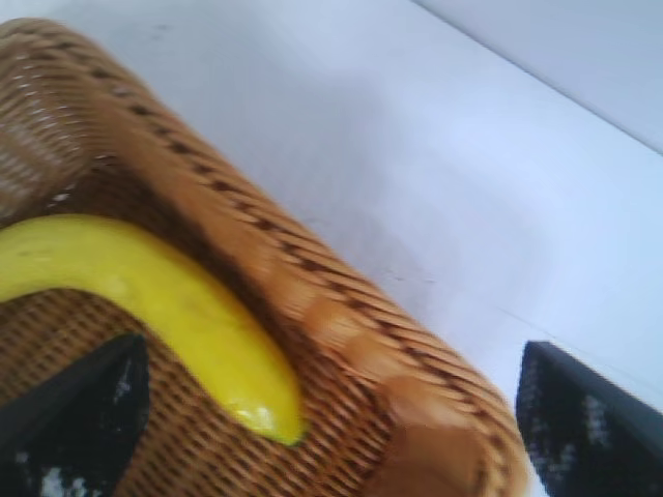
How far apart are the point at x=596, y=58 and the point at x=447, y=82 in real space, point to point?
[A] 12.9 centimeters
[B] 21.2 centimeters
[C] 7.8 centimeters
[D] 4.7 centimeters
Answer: C
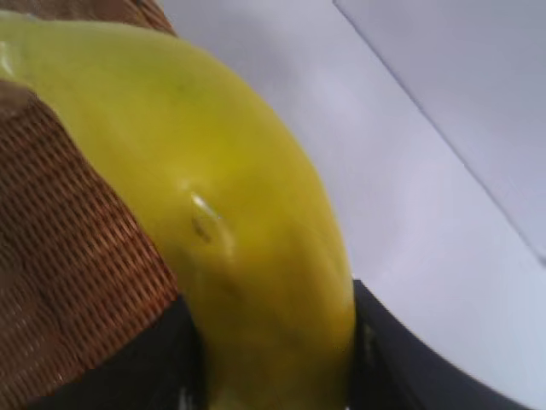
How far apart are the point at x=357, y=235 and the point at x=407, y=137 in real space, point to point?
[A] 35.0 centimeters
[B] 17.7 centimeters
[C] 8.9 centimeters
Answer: C
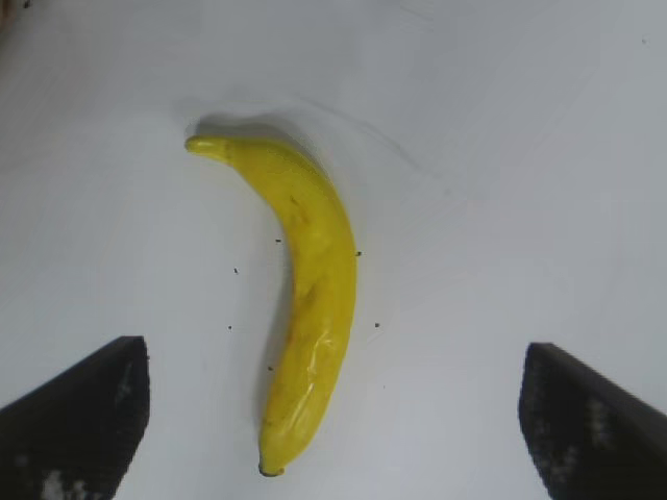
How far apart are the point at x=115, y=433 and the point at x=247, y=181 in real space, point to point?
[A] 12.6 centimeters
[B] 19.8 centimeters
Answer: B
